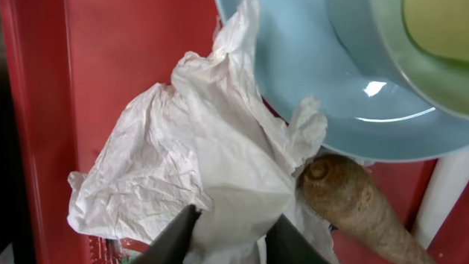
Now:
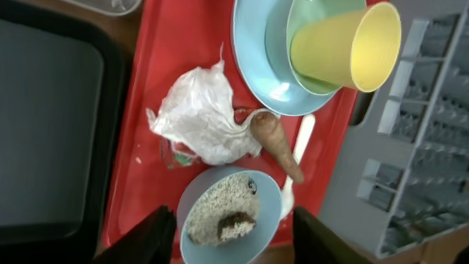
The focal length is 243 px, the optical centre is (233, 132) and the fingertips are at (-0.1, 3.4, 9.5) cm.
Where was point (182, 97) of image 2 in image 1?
[122, 152]
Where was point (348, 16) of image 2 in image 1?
out of view
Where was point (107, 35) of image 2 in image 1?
out of view
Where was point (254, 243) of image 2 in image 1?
out of view
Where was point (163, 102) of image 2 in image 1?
[95, 165]
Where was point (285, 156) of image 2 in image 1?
[389, 249]
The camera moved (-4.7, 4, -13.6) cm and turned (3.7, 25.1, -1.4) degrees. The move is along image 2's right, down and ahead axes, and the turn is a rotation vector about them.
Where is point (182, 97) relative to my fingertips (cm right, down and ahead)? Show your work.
In image 1: (122, 152)
Lens distortion: small
Without the rotation = (122, 152) rotated by (-3.7, -25.1, 1.4) degrees = (-56, 174)
Disparity in x = -56 - 182 = -238 px
Pixels from centre = -56 - 233 = -289 px
Depth = (focal length * move right - pixels from centre * move ahead) / disparity = (243 * (-4.7) - (-289) * (-13.6)) / (-238) = (-1142.1 - 3930.4) / (-238) = -5072.5 / (-238) = 21.3 cm
Right of the camera = (x - centre x) * depth / focal length = (182 - 233) * 21.3 / 243 = -4.5 cm
Down from the camera = (y - centre y) * depth / focal length = (97 - 132) * 21.3 / 243 = -3.1 cm
Offset = (right, down, depth) - fingertips = (-4.5, -3.1, 21.3) - (-0.1, 3.4, 9.5) = (-4.4, -6.5, 11.8) cm
Would closing now pinch that exact spot? no
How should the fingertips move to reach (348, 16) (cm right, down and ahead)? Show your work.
In image 1: out of view, so can't triangulate
Depth ≈ 20.7 cm
Right of the camera ≈ 10.0 cm
Down from the camera ≈ -10.0 cm
Offset = (right, down, depth) - fingertips = (10.0, -10.0, 20.7) - (-0.1, 3.4, 9.5) = (10.1, -13.4, 11.2) cm
Would closing now pinch that exact spot? no
